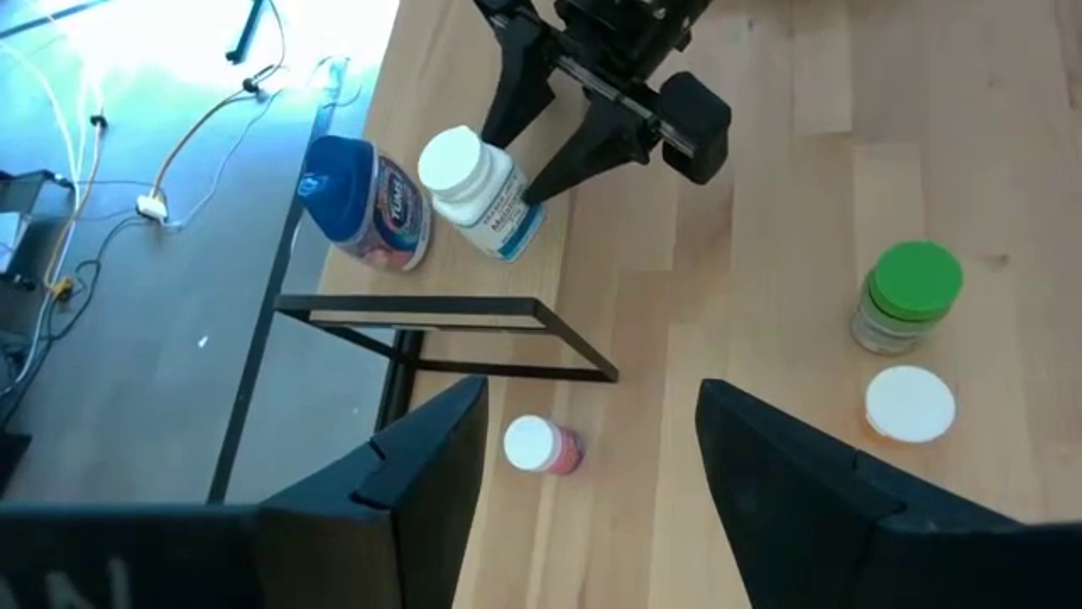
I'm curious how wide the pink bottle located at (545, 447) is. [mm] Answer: 39 millimeters
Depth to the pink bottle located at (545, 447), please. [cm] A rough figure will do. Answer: 38 centimeters
